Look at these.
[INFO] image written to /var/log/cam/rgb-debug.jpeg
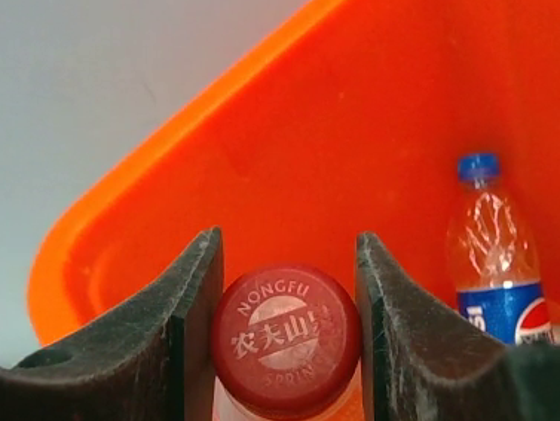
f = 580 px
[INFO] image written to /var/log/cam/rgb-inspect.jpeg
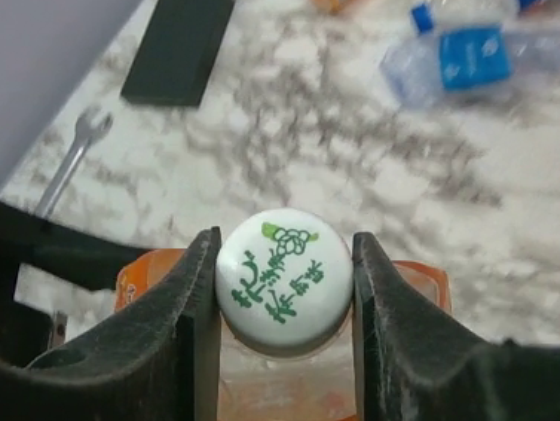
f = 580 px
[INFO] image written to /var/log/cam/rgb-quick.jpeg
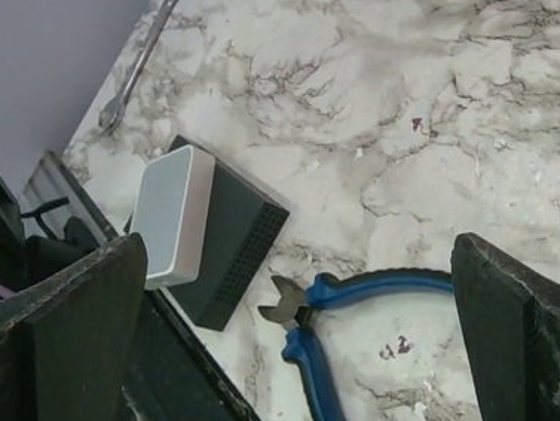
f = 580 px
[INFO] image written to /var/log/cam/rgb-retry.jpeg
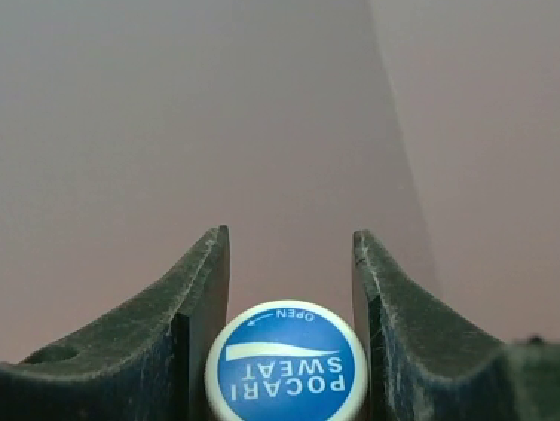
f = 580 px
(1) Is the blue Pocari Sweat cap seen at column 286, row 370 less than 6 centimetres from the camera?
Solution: no
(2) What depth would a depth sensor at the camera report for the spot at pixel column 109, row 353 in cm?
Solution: Around 8.0 centimetres.
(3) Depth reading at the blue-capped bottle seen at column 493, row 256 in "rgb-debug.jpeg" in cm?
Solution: Roughly 40.2 centimetres.
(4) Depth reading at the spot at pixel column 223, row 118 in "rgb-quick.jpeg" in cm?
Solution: The spot at pixel column 223, row 118 in "rgb-quick.jpeg" sits about 52.4 centimetres away.
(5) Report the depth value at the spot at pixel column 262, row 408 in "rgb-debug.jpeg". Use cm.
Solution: 10.7 centimetres.
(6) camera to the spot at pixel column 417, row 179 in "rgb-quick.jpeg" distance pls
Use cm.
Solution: Looks like 34.5 centimetres.
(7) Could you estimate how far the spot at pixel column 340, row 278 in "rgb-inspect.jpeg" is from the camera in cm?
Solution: Depth: 12.1 centimetres.
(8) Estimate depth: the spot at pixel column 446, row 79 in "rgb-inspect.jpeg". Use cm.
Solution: The depth is 51.8 centimetres.
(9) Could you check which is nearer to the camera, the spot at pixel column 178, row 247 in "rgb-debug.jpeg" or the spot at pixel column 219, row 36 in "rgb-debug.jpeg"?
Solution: The spot at pixel column 178, row 247 in "rgb-debug.jpeg", it seems.
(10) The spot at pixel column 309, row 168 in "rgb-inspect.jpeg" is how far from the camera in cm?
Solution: Somewhere near 59.2 centimetres.
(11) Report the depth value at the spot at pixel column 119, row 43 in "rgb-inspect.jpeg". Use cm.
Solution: Depth: 76.7 centimetres.
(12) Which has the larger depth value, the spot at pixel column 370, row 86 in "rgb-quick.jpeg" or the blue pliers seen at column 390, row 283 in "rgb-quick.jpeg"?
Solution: The spot at pixel column 370, row 86 in "rgb-quick.jpeg" is further.
